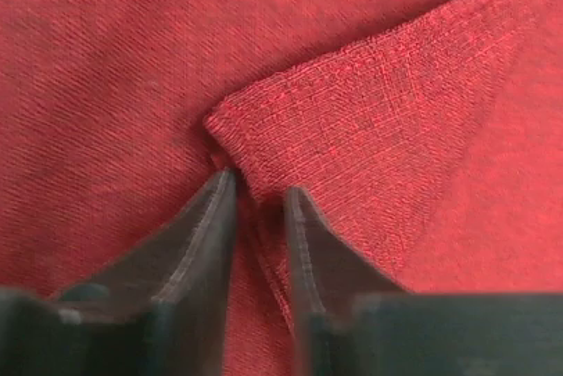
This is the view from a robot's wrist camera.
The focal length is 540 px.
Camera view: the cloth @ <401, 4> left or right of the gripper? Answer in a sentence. Relative to the end effector, the cloth @ <401, 4> falls on the right.
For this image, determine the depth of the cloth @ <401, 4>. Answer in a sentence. The distance between the camera and the cloth @ <401, 4> comes out to 6.7 inches.
